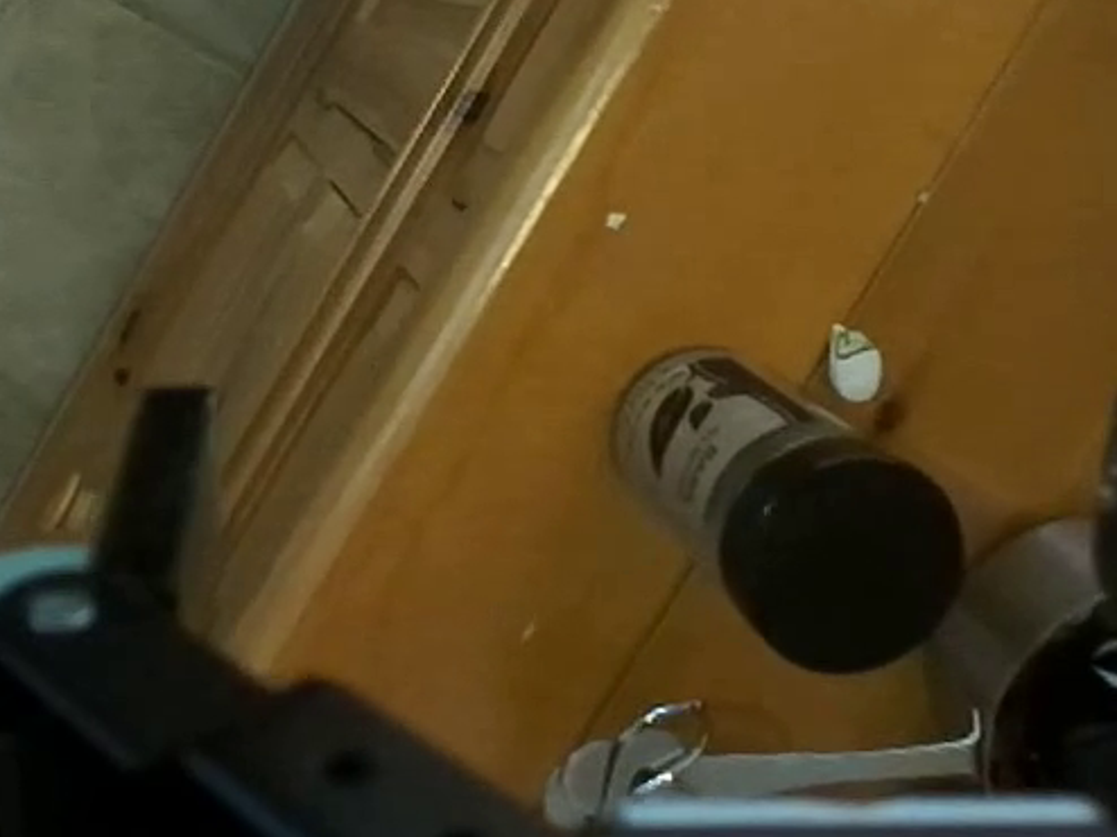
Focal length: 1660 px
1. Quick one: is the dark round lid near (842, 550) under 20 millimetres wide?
No.
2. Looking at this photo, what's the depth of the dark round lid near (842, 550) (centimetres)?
30.3 centimetres.
